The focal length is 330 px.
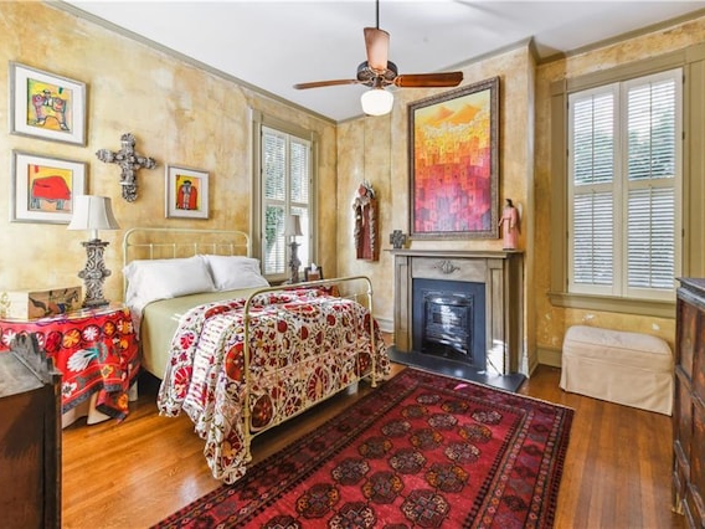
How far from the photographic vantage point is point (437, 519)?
1.52m

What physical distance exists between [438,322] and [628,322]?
1747 millimetres

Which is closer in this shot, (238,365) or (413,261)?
(238,365)

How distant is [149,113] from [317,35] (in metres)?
1.77

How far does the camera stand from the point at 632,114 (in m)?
2.95

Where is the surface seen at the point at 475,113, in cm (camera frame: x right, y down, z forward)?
(131, -158, 344)

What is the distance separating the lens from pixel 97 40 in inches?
117

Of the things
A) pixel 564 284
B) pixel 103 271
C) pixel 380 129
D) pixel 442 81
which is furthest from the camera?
pixel 380 129

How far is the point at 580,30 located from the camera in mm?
2923

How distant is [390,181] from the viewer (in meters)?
4.73

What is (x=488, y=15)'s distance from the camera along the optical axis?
2.77 m

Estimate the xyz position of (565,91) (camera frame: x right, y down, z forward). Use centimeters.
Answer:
(215, -174, 327)

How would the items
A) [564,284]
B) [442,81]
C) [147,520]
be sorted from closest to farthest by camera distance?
[147,520]
[442,81]
[564,284]

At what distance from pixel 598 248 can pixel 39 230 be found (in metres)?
4.88

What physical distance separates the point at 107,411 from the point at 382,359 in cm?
210

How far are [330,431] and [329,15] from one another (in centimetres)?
328

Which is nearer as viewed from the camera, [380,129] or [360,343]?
[360,343]

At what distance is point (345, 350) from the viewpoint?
8.61ft

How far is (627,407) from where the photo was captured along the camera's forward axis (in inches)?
99.1

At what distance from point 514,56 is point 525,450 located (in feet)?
11.2

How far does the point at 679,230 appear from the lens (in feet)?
9.05

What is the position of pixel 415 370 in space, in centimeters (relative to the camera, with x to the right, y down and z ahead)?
(64, 106, 330)

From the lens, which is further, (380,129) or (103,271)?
(380,129)
